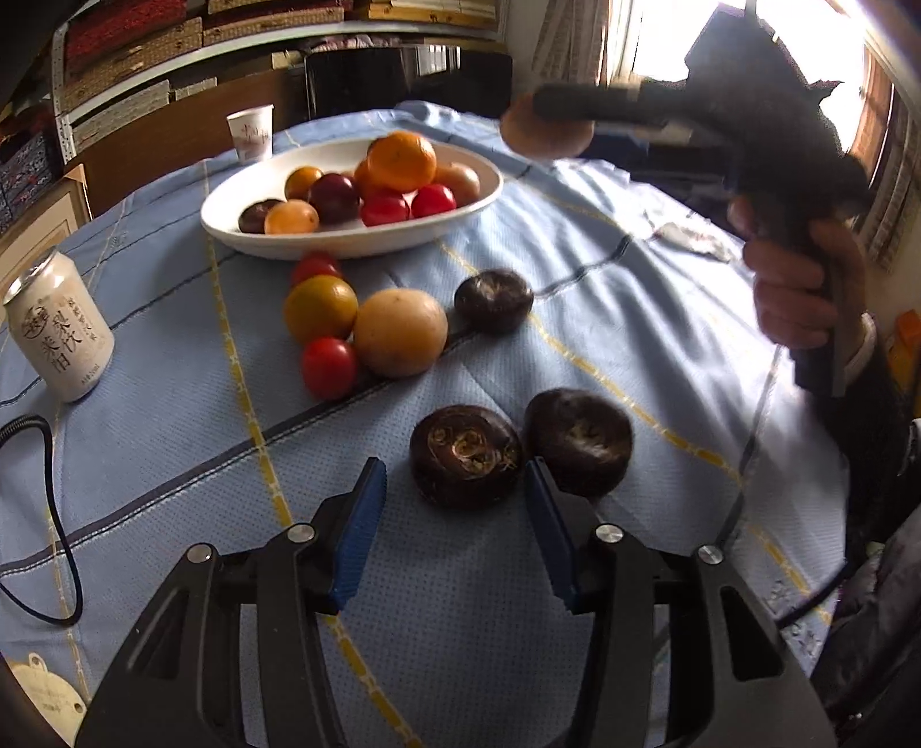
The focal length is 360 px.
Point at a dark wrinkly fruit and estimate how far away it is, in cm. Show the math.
Pixel: (465, 450)
Opposite edges: (410, 457), (521, 457)
Size in the image = 521 − 410 = 111 px
Actual size ≈ 3.9 cm
Depth = focal length × actual size ÷ size in the image = 360 × 3.9 ÷ 111 = 12.6 cm
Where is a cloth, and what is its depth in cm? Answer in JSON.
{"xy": [200, 435], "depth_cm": 13.4}
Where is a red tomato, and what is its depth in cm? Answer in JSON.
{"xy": [327, 362], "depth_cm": 14.1}
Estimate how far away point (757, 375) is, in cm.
18.2
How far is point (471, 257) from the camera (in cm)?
23.6
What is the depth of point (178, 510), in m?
0.11
